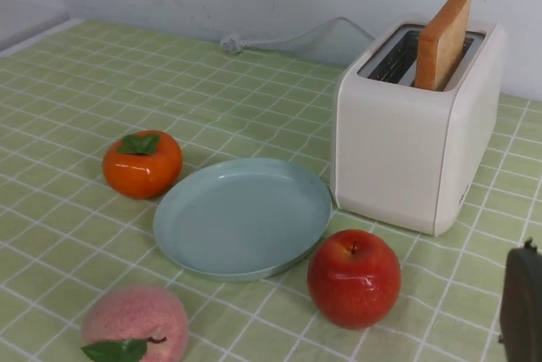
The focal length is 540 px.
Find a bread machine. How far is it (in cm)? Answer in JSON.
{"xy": [420, 130], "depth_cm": 47.4}
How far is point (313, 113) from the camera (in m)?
0.782
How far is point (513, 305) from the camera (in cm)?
9.6
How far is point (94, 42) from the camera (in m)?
1.069
